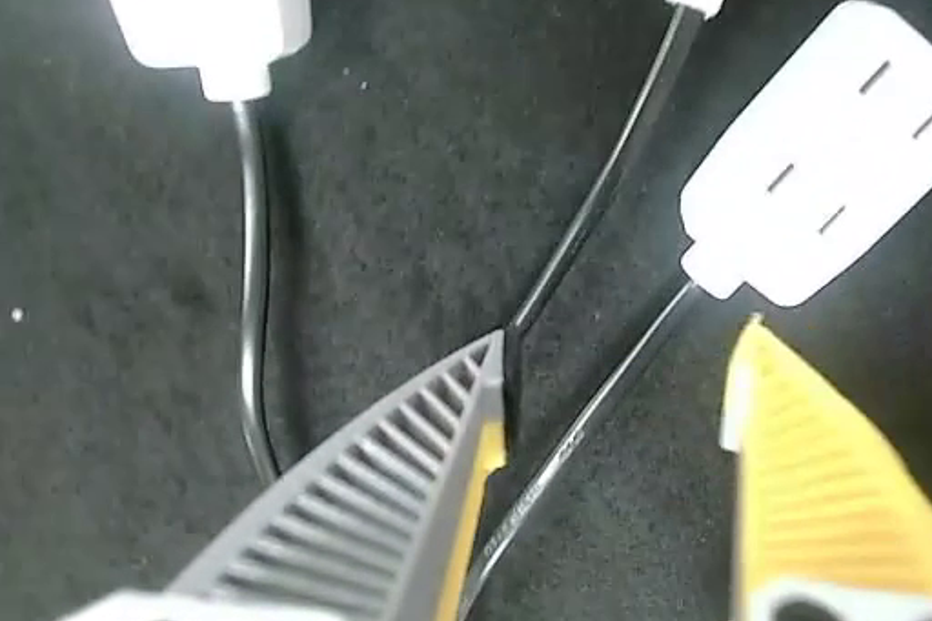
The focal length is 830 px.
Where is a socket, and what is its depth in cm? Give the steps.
Position in the image: (840, 150)
Opposite edges: (748, 104), (887, 230)
Span in the image = sqrt((887 - 748)**2 + (230 - 104)**2) = 188 px
True span ~ 3.2 cm
Depth = focal length * true span / span in the image = 830 * 3.2 / 188 = 14.1 cm
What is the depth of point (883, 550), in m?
0.087
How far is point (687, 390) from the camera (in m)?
0.178
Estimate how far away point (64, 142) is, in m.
0.169
